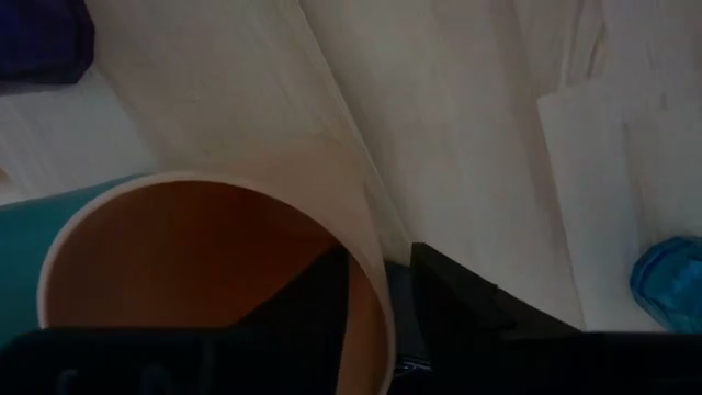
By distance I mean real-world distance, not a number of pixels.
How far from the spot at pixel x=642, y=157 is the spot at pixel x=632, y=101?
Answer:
4 centimetres.
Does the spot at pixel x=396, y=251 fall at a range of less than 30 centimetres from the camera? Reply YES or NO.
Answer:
YES.
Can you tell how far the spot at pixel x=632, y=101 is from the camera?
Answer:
22 centimetres.
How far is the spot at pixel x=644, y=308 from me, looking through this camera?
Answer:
25 centimetres.
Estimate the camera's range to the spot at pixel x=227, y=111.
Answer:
19 centimetres.
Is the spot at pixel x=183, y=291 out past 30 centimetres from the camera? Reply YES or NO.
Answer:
NO.
